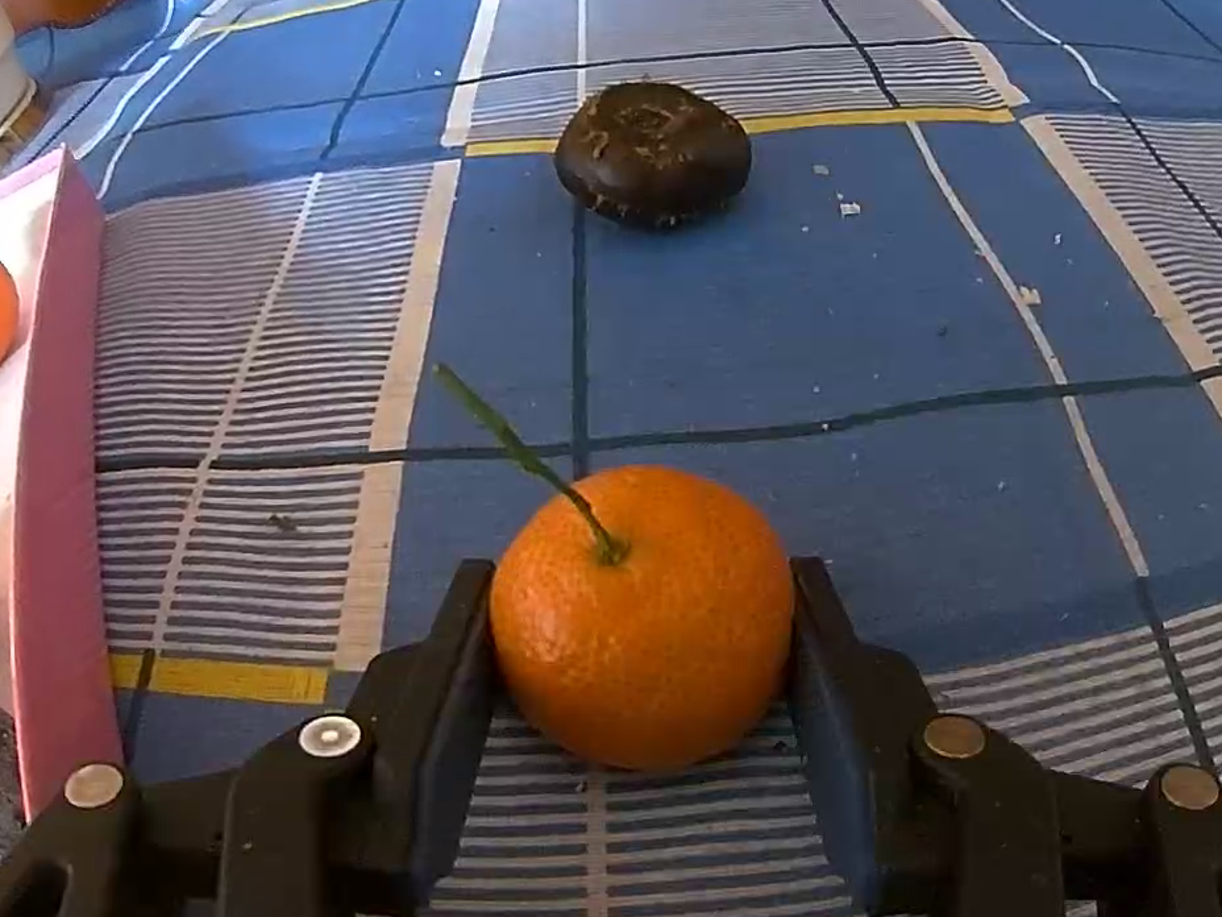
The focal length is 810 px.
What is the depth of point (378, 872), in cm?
6.0
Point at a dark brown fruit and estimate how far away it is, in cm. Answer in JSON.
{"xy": [653, 154], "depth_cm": 17.9}
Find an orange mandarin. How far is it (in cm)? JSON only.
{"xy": [640, 615], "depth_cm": 9.2}
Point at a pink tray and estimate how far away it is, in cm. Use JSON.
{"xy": [58, 455], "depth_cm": 12.7}
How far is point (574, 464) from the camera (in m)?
0.145
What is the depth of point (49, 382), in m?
0.134
